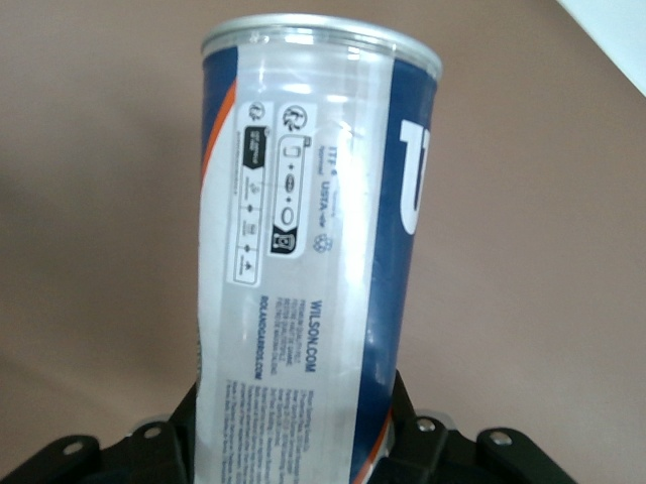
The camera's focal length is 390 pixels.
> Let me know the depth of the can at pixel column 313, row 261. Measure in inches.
4.2 inches.
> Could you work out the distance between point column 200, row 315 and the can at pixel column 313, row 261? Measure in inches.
1.6 inches.
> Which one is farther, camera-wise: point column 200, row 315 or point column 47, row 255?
Point column 47, row 255.
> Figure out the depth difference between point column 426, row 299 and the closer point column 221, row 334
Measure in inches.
9.5 inches.
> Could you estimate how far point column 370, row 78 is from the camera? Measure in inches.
4.0 inches.
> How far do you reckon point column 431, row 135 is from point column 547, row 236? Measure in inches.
6.2 inches.
